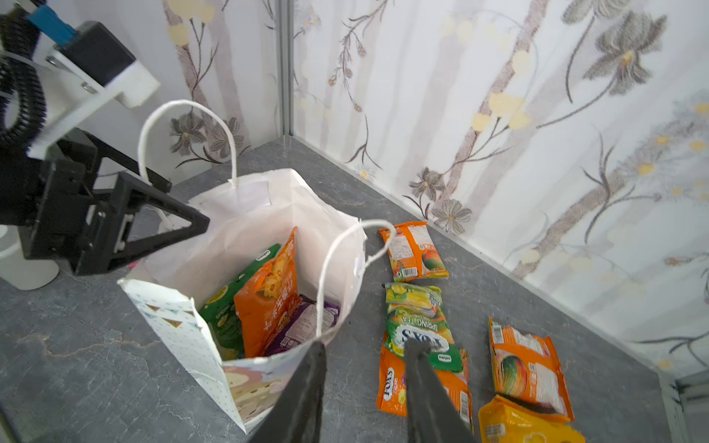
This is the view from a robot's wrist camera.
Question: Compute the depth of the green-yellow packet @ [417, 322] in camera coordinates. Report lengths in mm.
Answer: The depth is 457 mm.

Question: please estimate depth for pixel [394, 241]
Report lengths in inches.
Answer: Approximately 23.4 in.

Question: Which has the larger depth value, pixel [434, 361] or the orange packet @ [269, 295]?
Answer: Pixel [434, 361] is the farther one.

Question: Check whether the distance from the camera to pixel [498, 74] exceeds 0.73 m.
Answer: no

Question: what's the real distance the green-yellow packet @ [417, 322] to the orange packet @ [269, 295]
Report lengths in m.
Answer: Approximately 0.273 m.

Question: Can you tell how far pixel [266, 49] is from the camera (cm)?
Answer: Pixel [266, 49] sits about 67.1 cm away.

